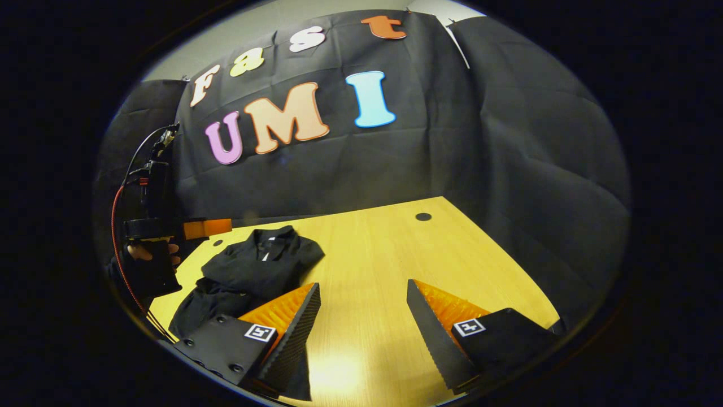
Operator: does the camera sit more than 43 centimetres from the surface at column 255, row 184
Reply YES or NO.
Robot: YES.
Operator: The garment located at column 254, row 271 vs the surface at column 388, row 138: is the first one nearer the camera? Reply YES or NO.
Robot: YES.
Operator: am i right that the surface at column 391, row 146 is further from camera than the table located at column 384, row 265
Reply YES or NO.
Robot: YES.
Operator: Find the distance between the surface at column 329, row 92 and the camera. Reply in plain English.
Robot: Around 59.4 centimetres.
